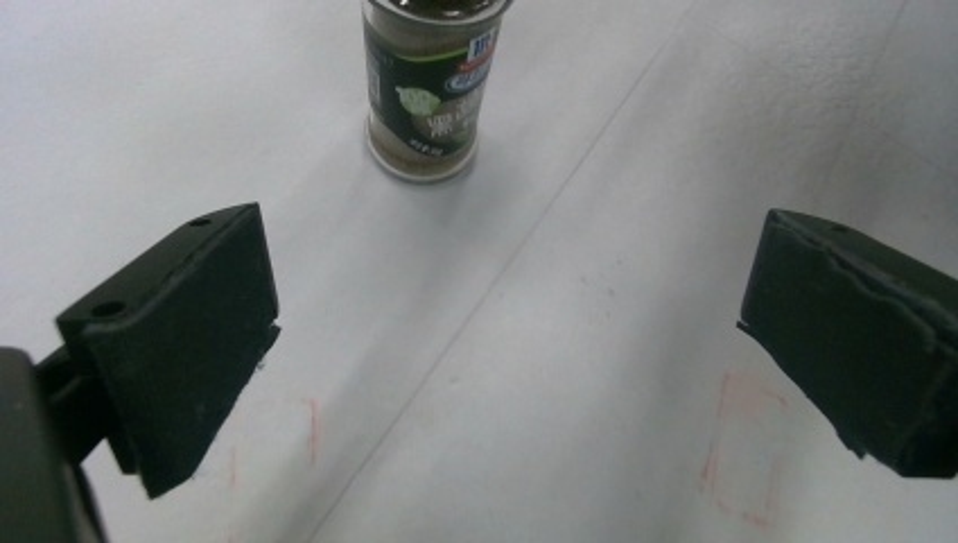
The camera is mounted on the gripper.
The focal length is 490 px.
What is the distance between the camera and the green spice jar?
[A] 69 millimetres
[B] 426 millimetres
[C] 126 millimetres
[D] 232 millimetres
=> C
